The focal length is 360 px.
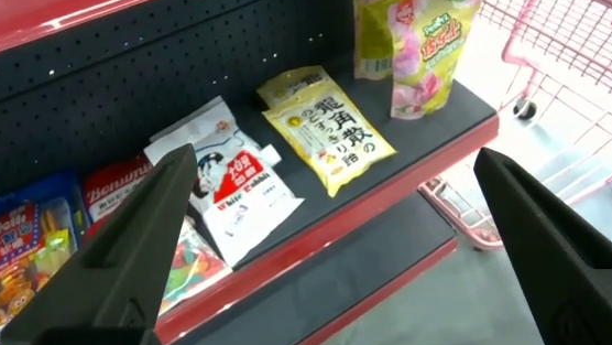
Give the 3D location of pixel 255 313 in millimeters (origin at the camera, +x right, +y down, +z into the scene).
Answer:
(-115, 325, 836)

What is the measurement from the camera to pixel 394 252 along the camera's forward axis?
0.900 m

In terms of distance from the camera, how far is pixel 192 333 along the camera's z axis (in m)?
0.815

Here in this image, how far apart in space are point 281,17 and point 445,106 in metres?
0.321

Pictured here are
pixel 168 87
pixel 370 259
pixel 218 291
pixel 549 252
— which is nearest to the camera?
pixel 549 252

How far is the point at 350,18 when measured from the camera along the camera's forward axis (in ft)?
2.251

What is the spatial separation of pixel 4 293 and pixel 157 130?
303 millimetres

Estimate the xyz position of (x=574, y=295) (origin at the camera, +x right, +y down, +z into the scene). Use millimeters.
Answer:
(59, 27, 79)

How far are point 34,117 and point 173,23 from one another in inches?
9.01

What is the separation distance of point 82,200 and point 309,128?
36.4 centimetres

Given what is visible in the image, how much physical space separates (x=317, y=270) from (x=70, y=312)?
2.777 ft

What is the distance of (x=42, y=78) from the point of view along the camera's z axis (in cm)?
47.9

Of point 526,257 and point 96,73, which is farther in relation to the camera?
point 96,73

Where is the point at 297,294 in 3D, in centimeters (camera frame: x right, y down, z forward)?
(-1.9, 28.8, 85.5)

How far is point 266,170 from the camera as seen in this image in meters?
0.539

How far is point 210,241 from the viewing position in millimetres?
509

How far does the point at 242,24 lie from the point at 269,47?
0.226 ft

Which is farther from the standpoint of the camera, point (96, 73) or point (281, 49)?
point (281, 49)

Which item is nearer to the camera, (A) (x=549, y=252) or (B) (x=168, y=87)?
(A) (x=549, y=252)

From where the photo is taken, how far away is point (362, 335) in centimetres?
88.3

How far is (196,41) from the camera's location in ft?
1.832

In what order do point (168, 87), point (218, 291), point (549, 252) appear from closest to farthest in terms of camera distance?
point (549, 252) → point (218, 291) → point (168, 87)

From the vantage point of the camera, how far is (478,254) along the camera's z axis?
3.238ft
